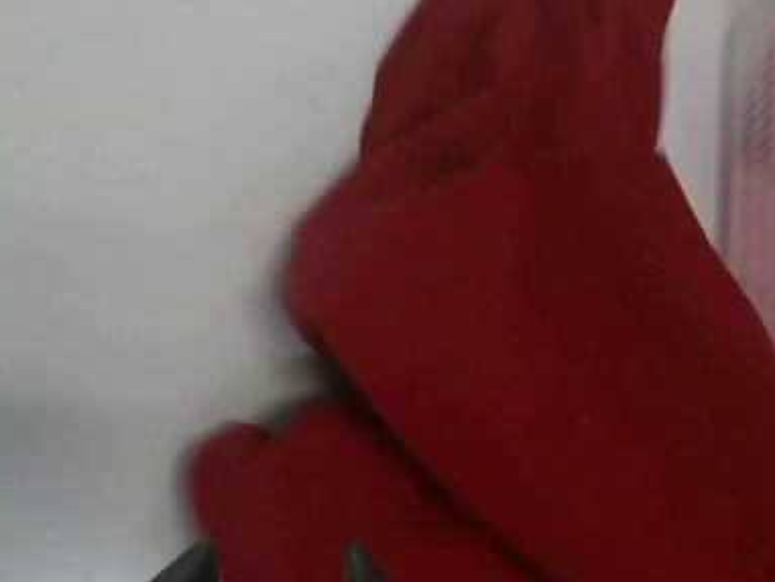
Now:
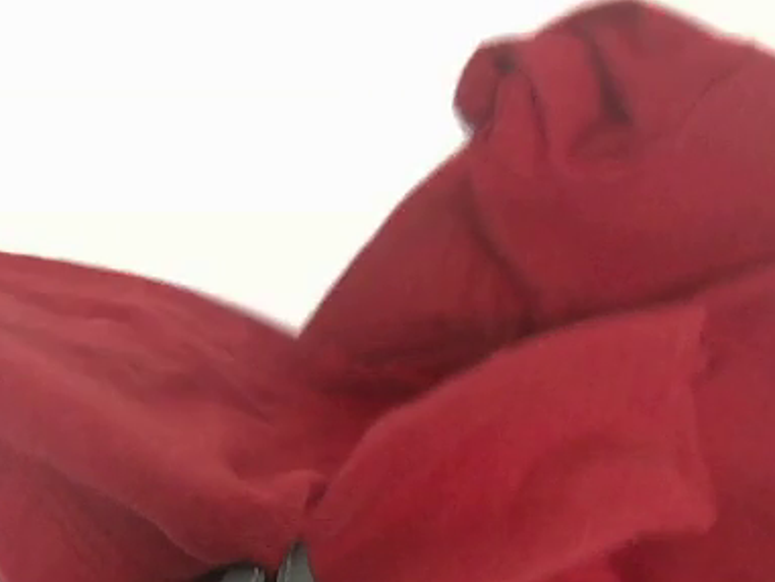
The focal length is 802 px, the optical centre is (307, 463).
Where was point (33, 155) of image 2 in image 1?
out of view
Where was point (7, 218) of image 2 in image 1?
out of view
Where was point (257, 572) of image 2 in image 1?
on the gripper
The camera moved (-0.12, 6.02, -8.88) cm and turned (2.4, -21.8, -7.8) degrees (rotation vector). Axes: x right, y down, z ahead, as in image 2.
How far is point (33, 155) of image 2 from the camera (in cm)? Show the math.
Match in image 1: out of view, so can't triangulate
Estimated depth: about 33.8 cm
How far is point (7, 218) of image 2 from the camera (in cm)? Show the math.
Match in image 1: out of view, so can't triangulate
Estimated depth: about 34.0 cm
